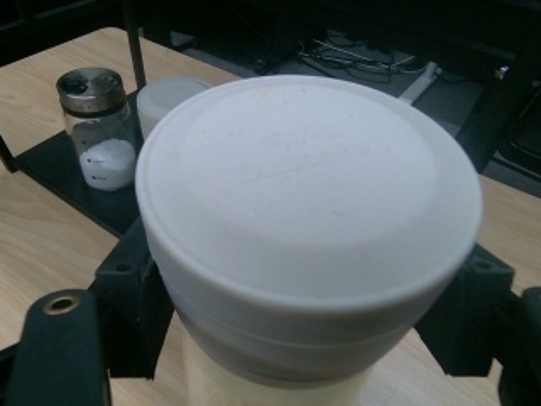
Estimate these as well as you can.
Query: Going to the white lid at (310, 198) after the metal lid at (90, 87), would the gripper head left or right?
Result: right
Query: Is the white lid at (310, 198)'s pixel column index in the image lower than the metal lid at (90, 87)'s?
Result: no
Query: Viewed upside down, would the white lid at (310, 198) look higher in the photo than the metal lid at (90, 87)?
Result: yes
